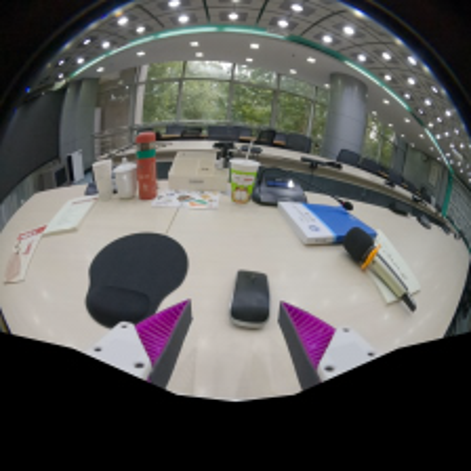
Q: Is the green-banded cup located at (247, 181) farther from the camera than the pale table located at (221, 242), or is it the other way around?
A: green-banded cup
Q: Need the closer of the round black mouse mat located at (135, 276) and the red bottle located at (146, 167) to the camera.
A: round black mouse mat
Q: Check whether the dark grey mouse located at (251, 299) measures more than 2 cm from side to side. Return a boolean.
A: True
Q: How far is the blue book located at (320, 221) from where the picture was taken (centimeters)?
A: 48.8
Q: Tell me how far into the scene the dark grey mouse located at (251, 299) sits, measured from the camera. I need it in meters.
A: 0.251
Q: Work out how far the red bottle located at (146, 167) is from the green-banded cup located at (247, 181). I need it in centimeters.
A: 31.9
